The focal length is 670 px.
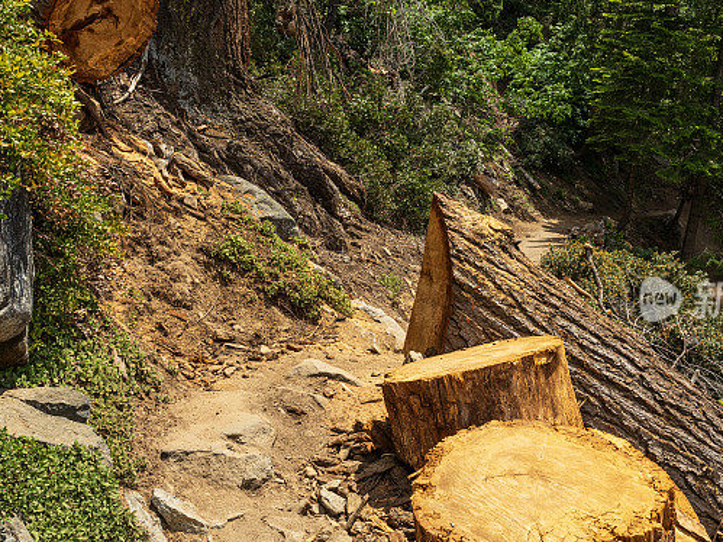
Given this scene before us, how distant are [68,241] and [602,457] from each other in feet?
11.8

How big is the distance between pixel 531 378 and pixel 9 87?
334cm

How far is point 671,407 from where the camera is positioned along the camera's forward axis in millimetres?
4453

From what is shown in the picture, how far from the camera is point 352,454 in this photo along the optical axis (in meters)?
4.59

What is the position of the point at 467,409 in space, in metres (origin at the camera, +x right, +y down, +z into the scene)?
(0.65, 0.85, 4.01)

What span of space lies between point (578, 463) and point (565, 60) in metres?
19.9

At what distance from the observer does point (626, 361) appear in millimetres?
4645

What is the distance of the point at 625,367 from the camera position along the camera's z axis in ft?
15.1

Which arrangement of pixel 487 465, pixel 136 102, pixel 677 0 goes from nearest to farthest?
pixel 487 465 → pixel 136 102 → pixel 677 0

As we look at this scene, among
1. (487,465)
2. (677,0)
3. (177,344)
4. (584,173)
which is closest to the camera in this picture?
(487,465)

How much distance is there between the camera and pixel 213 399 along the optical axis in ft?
16.4

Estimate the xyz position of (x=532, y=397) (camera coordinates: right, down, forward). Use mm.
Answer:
(1062, 788, 4073)

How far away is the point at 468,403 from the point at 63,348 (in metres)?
2.61

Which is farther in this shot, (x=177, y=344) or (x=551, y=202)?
(x=551, y=202)

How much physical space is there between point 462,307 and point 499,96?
15.8m

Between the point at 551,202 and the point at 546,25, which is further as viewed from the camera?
the point at 546,25

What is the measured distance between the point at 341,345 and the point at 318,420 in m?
1.49

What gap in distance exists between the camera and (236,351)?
5.76 m

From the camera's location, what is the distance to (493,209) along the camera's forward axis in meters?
16.1

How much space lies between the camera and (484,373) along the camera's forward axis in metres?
3.96

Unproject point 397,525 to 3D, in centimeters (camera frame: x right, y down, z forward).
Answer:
(22, 153, 394)

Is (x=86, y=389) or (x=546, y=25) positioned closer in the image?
(x=86, y=389)

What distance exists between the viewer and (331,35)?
1322 centimetres
